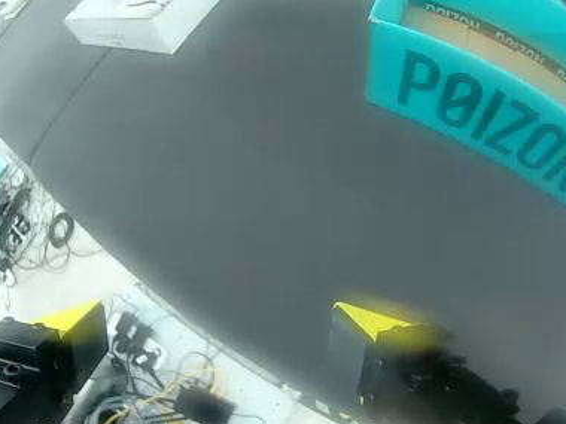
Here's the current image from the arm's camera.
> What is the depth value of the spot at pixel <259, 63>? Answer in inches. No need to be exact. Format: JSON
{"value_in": 20}
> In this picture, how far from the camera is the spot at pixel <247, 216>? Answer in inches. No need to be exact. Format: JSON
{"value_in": 17}
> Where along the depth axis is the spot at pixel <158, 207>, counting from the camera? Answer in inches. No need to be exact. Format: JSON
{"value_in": 18}
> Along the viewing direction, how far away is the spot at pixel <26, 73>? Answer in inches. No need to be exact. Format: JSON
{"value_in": 27}
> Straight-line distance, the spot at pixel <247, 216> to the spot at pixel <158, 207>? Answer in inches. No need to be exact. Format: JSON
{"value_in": 6}
